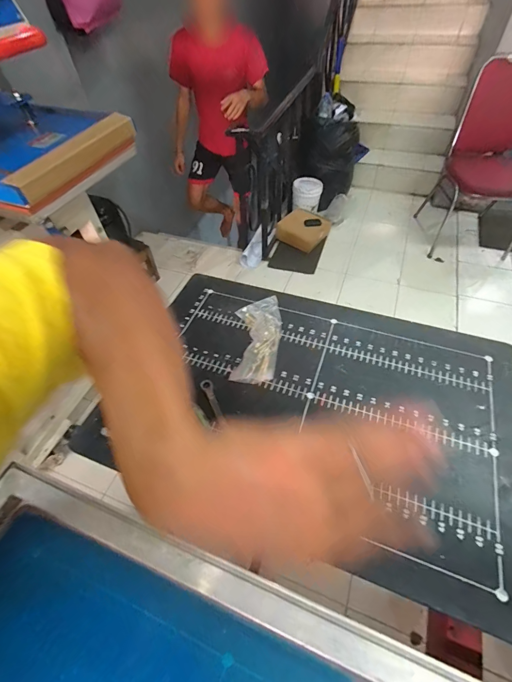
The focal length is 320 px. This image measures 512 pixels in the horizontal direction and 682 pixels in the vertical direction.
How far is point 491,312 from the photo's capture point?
1.987 metres

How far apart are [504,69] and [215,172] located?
170.4 centimetres

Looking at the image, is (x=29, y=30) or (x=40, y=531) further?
(x=29, y=30)

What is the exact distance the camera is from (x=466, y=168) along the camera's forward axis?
6.671 ft

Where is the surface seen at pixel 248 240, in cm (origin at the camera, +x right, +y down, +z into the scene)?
(-5.1, -67.7, 215.0)

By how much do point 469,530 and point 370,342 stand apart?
285 millimetres

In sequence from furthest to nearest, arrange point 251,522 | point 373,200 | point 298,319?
point 373,200, point 298,319, point 251,522

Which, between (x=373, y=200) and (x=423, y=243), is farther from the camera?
(x=373, y=200)

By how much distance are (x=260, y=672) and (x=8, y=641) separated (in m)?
0.266

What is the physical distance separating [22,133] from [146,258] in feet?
3.059

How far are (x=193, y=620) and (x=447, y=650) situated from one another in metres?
0.276

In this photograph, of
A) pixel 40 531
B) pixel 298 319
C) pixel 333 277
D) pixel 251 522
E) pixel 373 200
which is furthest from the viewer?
pixel 373 200

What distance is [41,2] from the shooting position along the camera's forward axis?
4.888 ft

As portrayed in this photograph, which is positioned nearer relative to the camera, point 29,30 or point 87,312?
point 87,312

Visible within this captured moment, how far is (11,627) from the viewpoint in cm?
34.3

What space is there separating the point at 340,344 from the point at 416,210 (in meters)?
2.404

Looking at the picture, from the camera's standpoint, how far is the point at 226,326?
1.926 ft

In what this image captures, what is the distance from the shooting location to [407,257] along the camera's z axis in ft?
6.809

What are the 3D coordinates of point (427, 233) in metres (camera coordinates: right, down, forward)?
(1.211, -0.756, 2.249)

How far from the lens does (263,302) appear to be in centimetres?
59.2

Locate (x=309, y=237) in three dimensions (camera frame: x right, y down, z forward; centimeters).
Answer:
(36.4, -70.6, 216.8)

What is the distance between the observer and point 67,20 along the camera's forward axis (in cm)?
146.2

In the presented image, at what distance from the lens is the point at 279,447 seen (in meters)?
0.159
